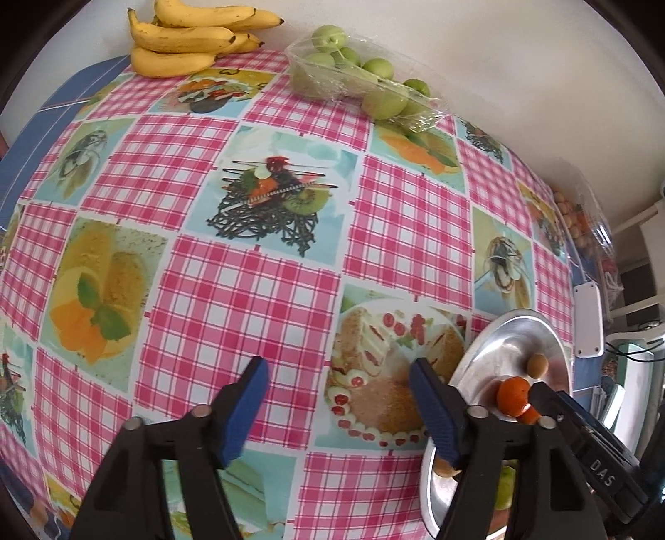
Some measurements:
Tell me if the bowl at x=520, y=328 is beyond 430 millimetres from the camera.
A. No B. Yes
A
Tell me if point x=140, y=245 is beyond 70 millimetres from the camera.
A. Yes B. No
A
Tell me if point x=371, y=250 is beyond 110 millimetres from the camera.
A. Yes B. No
A
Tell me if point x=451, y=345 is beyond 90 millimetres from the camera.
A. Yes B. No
A
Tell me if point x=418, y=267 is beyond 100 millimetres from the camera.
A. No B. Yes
B
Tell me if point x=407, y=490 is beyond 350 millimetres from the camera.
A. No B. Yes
A
